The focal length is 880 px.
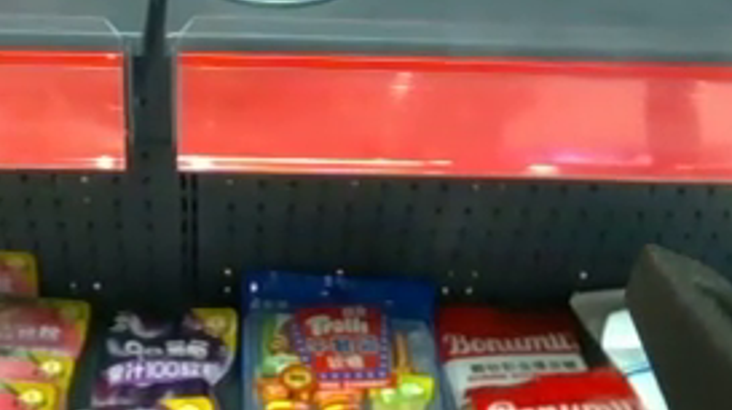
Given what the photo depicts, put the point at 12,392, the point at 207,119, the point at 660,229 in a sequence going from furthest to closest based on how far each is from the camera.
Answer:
the point at 660,229
the point at 12,392
the point at 207,119

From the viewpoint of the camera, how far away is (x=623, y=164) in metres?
0.325

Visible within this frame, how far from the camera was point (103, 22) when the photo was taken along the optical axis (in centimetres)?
29.8

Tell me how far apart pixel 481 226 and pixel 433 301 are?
2.95 inches

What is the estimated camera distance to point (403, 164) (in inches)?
12.29

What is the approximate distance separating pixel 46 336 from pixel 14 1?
44.0cm

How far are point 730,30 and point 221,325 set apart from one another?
47.4 cm

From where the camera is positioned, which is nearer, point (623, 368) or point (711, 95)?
point (711, 95)

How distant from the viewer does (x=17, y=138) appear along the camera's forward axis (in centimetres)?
28.8

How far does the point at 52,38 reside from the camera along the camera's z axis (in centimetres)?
28.6

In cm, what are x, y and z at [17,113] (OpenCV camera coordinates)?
(-11.8, -3.1, 28.6)

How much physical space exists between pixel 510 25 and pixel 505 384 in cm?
42.7

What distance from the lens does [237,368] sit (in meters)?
0.686

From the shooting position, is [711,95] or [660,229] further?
[660,229]

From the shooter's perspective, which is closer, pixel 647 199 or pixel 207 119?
pixel 207 119

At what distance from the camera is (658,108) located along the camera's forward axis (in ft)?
1.053

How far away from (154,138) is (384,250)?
471 millimetres

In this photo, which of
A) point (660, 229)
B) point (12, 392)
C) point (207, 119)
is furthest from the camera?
point (660, 229)

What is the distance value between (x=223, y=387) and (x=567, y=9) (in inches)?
17.22

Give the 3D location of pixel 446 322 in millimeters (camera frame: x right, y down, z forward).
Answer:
(69, 106, 773)

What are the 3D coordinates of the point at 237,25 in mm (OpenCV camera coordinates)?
(-45, -61, 307)

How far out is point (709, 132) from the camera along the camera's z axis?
1.071 ft

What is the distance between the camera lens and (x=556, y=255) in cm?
79.7
